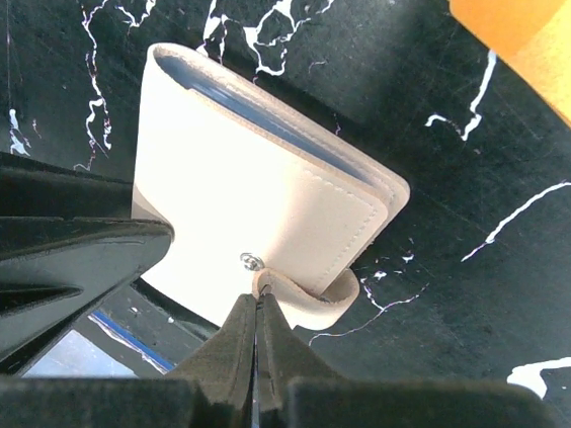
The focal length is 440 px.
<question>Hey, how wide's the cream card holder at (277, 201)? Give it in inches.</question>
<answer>about 3.2 in</answer>
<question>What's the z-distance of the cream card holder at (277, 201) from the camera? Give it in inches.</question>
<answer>about 4.9 in</answer>
